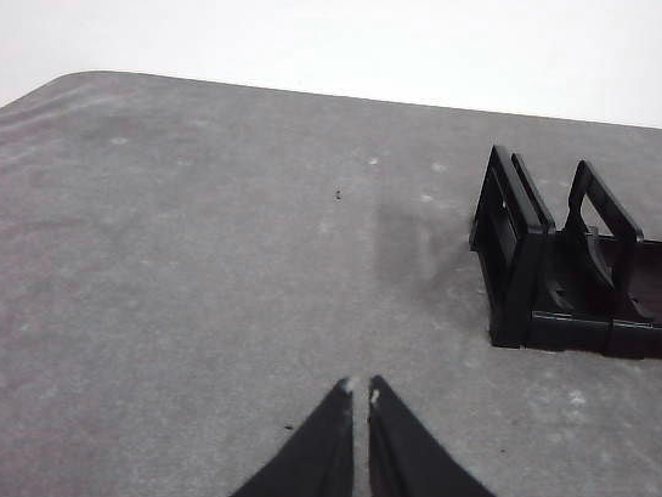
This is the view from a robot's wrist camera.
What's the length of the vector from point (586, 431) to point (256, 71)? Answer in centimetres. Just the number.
59.5
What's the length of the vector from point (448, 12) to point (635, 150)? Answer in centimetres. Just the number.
27.2
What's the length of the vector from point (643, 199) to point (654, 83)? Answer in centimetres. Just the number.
25.7
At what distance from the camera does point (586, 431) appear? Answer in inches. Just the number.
10.5
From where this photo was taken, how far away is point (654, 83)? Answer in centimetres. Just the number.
67.8
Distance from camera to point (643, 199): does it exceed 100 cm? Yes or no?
No.
